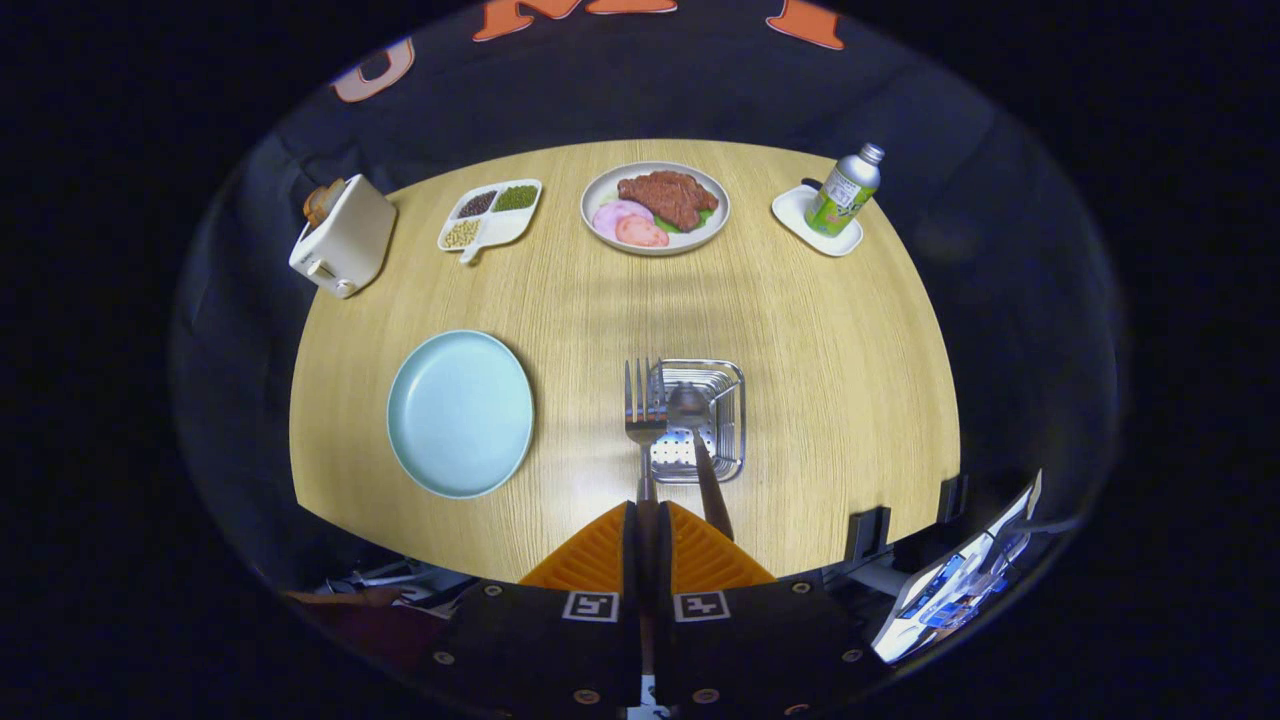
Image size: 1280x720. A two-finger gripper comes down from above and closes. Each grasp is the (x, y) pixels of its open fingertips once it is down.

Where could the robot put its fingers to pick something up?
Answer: [[836, 546], [890, 526]]

